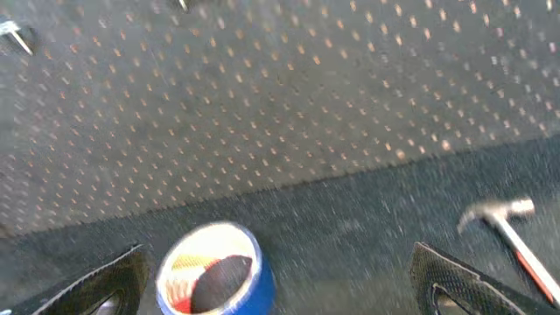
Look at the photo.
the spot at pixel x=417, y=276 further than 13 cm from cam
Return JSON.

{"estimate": false}

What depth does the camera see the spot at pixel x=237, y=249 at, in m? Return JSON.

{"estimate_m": 0.295}

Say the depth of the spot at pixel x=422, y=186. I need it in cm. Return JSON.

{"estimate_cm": 30.5}

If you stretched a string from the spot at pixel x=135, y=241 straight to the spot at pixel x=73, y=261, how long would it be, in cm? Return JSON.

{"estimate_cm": 8.1}

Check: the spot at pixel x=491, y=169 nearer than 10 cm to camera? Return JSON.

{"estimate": false}

